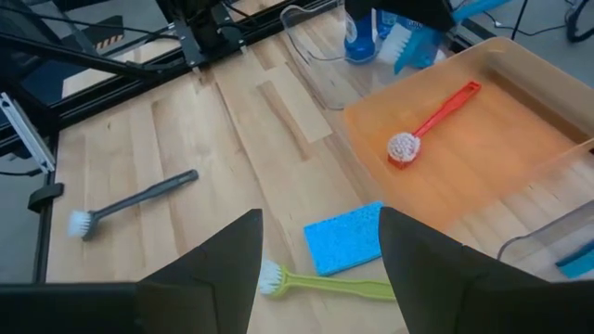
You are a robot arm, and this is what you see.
After turning this image 90 degrees to the left, is the red brush at 429,122 in the top or bottom half?
top
Which way, rightward or leftward in the camera's view, must the yellow-green brush at 329,282 be slid to knock into the red brush at 429,122?
rightward
